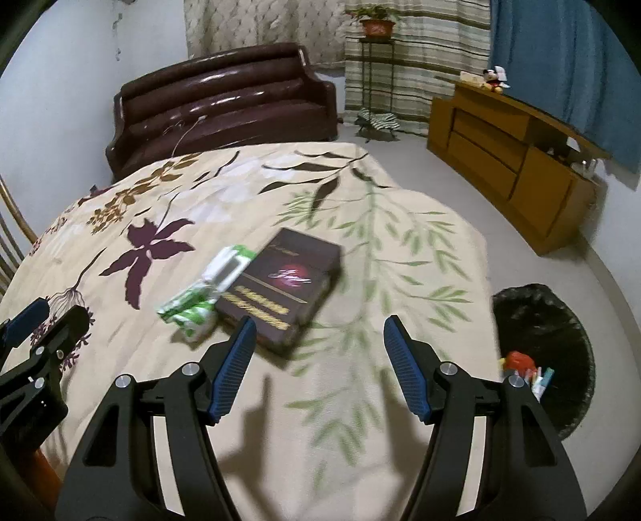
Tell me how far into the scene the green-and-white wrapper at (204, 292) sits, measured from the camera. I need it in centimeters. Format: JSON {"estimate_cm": 15.7}
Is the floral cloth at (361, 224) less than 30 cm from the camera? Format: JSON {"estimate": true}
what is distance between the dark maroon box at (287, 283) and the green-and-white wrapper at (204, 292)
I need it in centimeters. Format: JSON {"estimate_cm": 5.9}
